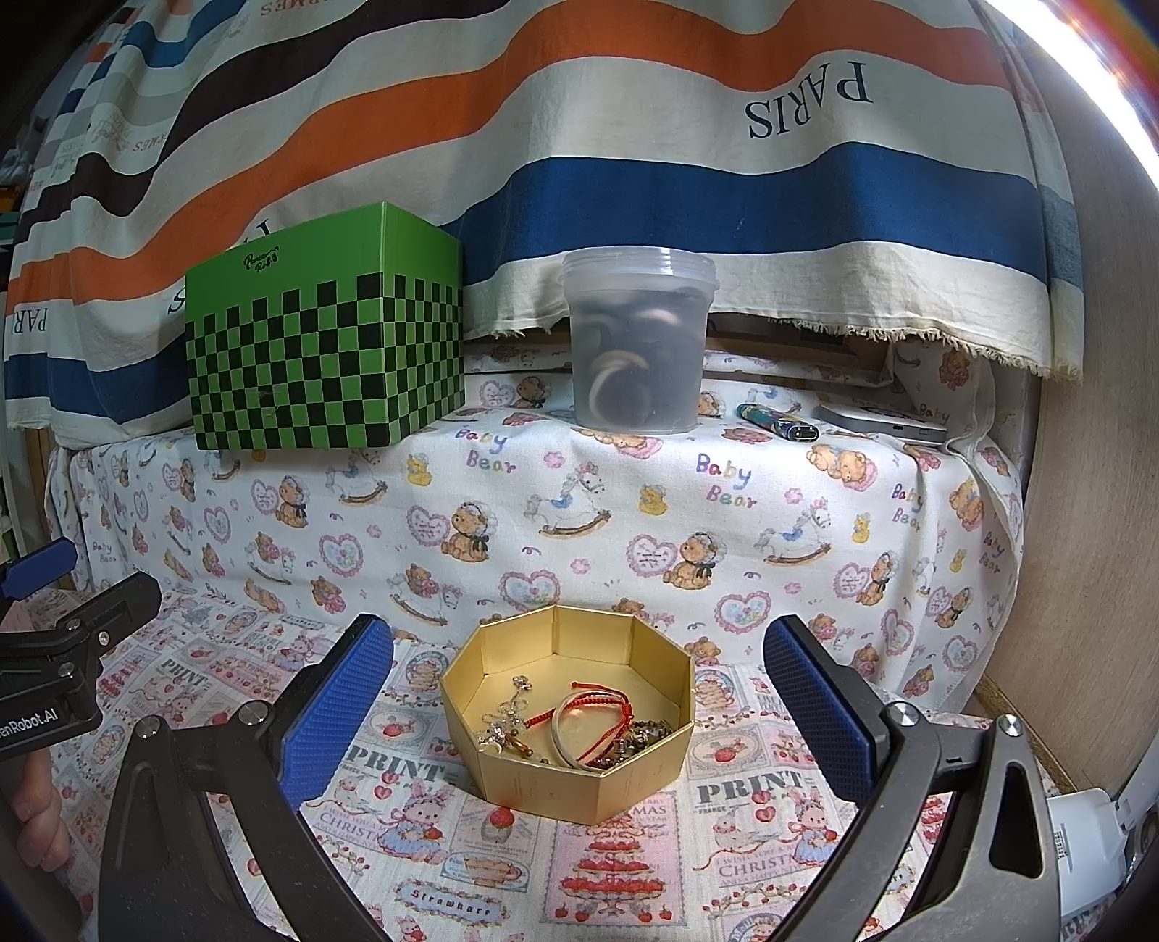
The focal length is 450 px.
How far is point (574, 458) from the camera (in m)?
0.234
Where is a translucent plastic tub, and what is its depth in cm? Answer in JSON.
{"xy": [637, 302], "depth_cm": 22.2}
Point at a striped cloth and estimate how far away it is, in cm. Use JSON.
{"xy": [863, 161], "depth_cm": 16.0}
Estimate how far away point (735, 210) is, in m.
0.259
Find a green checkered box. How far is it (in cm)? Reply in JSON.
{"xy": [324, 332], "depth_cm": 19.7}
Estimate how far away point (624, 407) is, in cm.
24.2
